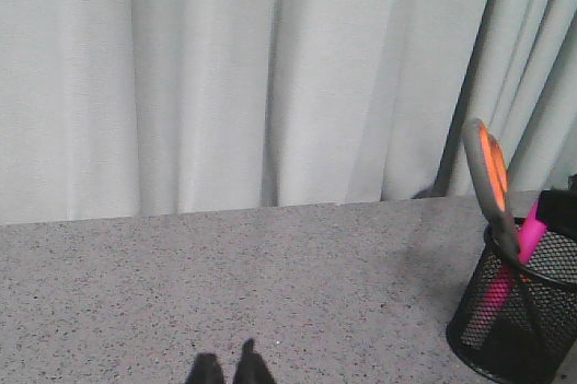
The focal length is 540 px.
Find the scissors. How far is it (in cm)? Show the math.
Location: (484, 153)
Edges: (475, 118), (509, 256)
Size in the image = sqrt((509 - 475)^2 + (256 - 118)^2) = 142 px
Real size: about 9.7 cm
Distance from the camera = focal length * real size / size in the image = 540 * 9.7 / 142 = 36.9 cm
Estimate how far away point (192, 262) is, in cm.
48.4
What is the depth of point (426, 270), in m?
0.52
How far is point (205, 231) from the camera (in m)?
0.53
